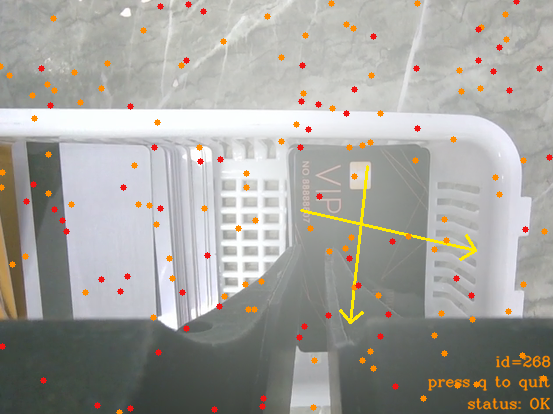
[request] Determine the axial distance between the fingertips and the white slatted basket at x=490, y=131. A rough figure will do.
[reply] 2 cm
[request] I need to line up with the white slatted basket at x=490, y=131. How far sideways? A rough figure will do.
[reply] 6 cm right
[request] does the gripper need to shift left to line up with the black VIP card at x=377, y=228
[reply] no
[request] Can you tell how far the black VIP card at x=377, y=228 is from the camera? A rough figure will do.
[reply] 14 cm
